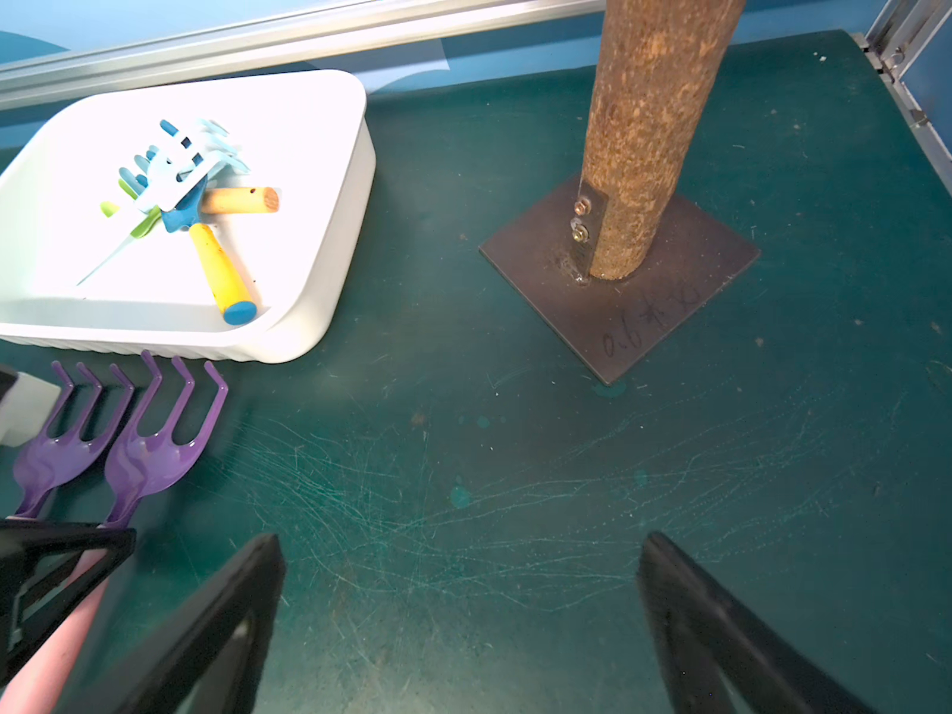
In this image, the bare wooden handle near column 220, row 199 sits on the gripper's left.
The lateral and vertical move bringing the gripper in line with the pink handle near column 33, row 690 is 24.0 cm left and 18.2 cm down.
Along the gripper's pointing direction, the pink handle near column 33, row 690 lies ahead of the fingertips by 5.7 cm.
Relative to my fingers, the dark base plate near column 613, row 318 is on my right.
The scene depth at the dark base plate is 28.8 cm.
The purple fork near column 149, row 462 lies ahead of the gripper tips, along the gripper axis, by 16.4 cm.
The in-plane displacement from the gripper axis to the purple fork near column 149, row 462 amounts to 22.6 cm left and 12.0 cm down.
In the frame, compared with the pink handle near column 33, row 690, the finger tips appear higher.
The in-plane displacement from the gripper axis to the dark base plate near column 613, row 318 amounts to 11.5 cm right and 2.7 cm down.
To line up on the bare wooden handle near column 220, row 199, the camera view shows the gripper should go up.
